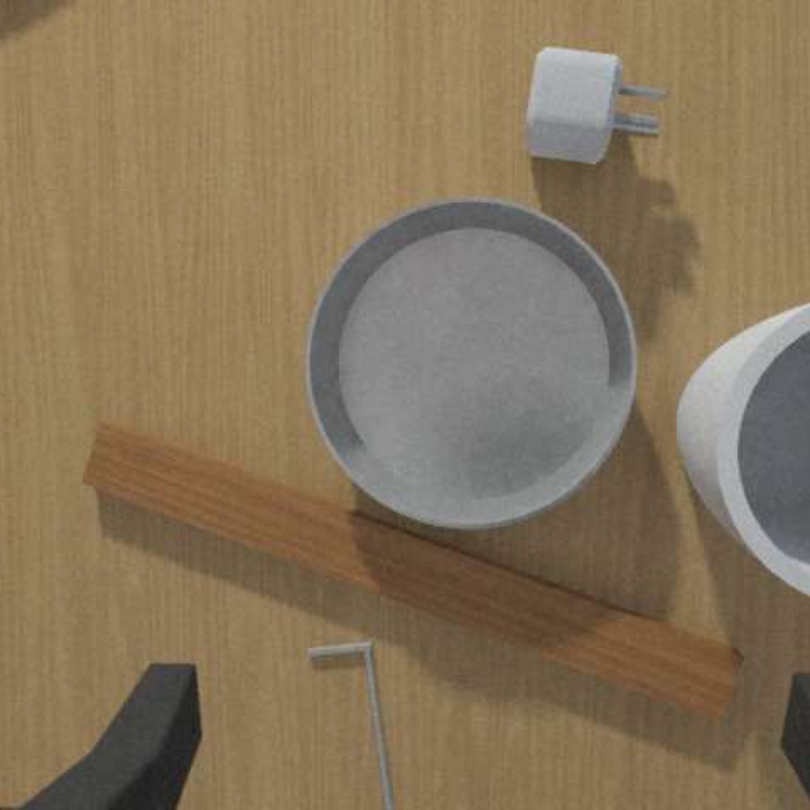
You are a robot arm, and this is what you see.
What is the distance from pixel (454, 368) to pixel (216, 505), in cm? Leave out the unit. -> 10
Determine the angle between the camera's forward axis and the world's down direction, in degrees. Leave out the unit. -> 8
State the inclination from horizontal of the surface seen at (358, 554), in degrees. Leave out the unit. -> 0
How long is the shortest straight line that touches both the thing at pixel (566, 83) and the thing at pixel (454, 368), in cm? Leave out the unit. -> 2
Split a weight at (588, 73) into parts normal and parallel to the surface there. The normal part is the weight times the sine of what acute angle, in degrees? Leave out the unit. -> 88
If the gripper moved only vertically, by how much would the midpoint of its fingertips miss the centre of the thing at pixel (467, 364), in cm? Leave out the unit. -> 5
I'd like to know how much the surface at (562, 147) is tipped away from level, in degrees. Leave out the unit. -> 88
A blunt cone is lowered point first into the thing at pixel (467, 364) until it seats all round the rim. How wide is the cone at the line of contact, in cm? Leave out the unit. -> 11
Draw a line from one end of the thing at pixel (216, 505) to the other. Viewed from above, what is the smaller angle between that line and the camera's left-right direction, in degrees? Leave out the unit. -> 19
